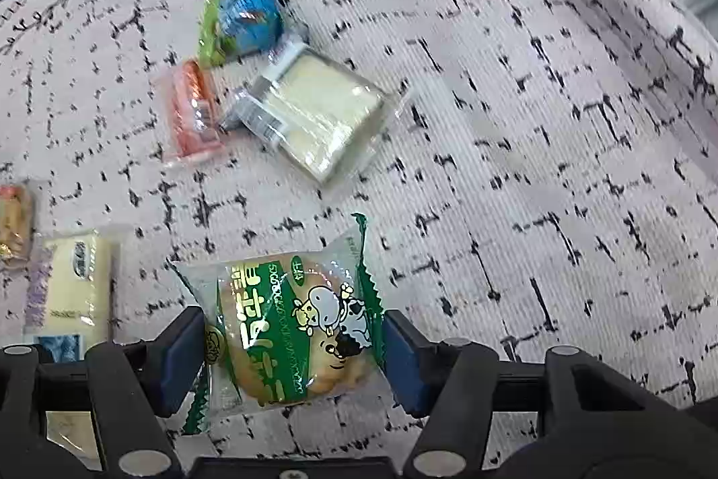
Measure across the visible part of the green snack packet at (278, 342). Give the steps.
Actual span ≈ 4.3 cm
Opposite edges: (255, 259), (296, 403)
Span in the image = √((296 − 255)² + (403 − 259)²) = 150 px
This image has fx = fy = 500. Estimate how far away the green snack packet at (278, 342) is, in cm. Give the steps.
Depth = focal length × actual span ÷ span in the image = 500 × 4.3 ÷ 150 = 14.3 cm
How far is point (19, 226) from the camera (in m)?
0.274
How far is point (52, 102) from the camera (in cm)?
32.4
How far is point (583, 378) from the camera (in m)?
0.076
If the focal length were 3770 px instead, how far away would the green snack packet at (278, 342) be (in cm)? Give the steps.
Depth = focal length × actual span ÷ span in the image = 3770 × 4.3 ÷ 150 = 108.1 cm
